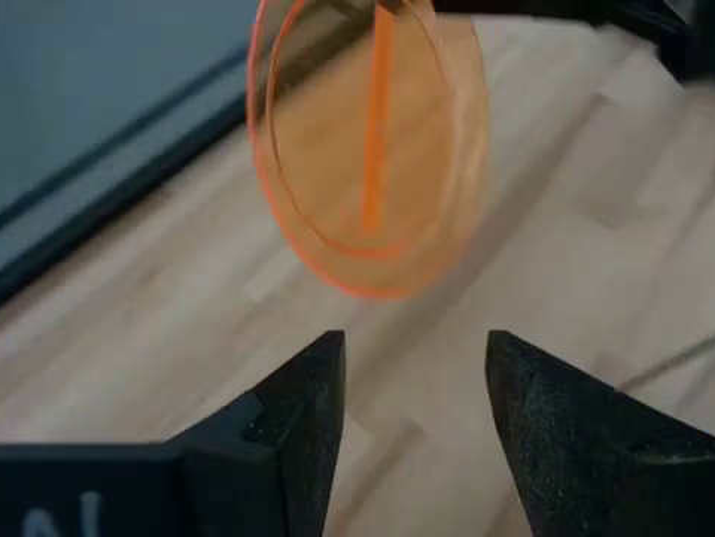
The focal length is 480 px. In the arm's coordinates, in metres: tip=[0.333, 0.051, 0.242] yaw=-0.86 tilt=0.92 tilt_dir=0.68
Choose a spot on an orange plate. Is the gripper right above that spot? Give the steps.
Orange plate: at (368, 142)
Spot straight below the gripper: (377, 505)
Error right in the image ≈ -0.013 m
Error up in the image ≈ 0.127 m
Image right, in the arm's axes = (cos(yaw), sin(yaw)) = (cos(-0.86), sin(-0.86)) = (0.652, -0.758)
Image up, in the arm's axes = (-sin(yaw), cos(yaw)) = (0.758, 0.652)
Move = error right × image right + error up × image up = -0.013 × (0.652, -0.758) + 0.127 × (0.758, 0.652) = (0.088, 0.093) m
Target = tip + move = (0.333, 0.051) + (0.088, 0.093) = (0.421, 0.144) m
Length of the move = √(0.088² + 0.093²) = 0.128 m
Lined up (within 0.02 m)? 0.128 ≥ 0.02, so no
